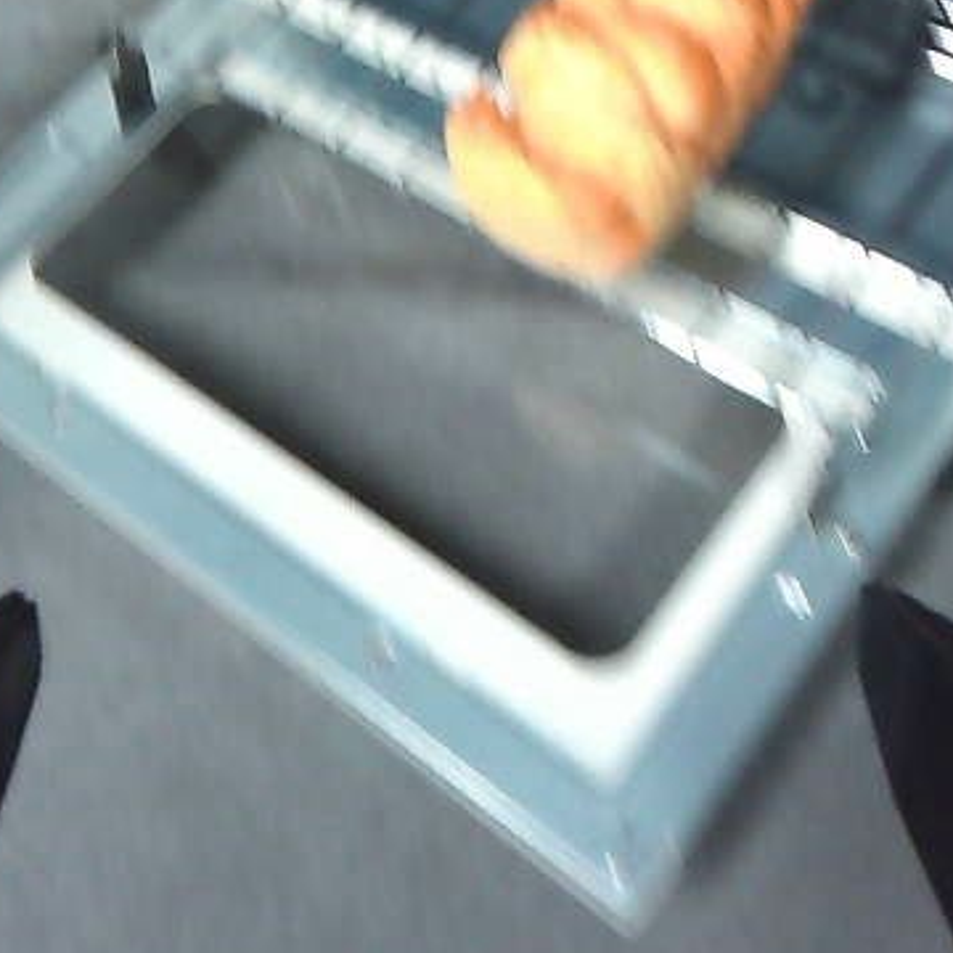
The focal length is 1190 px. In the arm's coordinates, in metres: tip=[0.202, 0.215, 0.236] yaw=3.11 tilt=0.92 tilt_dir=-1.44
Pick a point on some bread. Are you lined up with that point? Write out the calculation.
Bread: pixel (641, 67)
Going straight down, the gripper lands at: (609, 860)
Error right in the picture: about 0.025 m
Error up in the picture: about 0.153 m
Picture right, in the arm's axes = (cos(yaw), sin(yaw)) = (cos(3.11), sin(3.11)) = (-1.000, 0.032)
Picture up, in the arm's axes = (-sin(yaw), cos(yaw)) = (-0.032, -1.000)
Move = error right * picture right + error up * picture up = 0.025 * (-1.000, 0.032) + 0.153 * (-0.032, -1.000) = (-0.030, -0.152) m
Target = tip + move = (0.202, 0.215) + (-0.030, -0.152) = (0.172, 0.063) m
Length of the move = sqrt((-0.030)^2 + (-0.152)^2) = 0.155 m
Lined up (within 0.02 m)? 0.155 >= 0.02, so no
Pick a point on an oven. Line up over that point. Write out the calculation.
Oven: pixel (559, 528)
Going straight down, the gripper lands at: (609, 860)
Error right in the picture: about -0.011 m
Error up in the picture: about 0.095 m
Picture right, in the arm's axes = (cos(yaw), sin(yaw)) = (cos(3.11), sin(3.11)) = (-1.000, 0.032)
Picture up, in the arm's axes = (-sin(yaw), cos(yaw)) = (-0.032, -1.000)
Move = error right * picture right + error up * picture up = -0.011 * (-1.000, 0.032) + 0.095 * (-0.032, -1.000) = (0.008, -0.095) m
Target = tip + move = (0.202, 0.215) + (0.008, -0.095) = (0.210, 0.120) m
Length of the move = sqrt(0.008^2 + (-0.095)^2) = 0.095 m
Lined up before the move (within 0.02 m)? 0.095 >= 0.02, so no
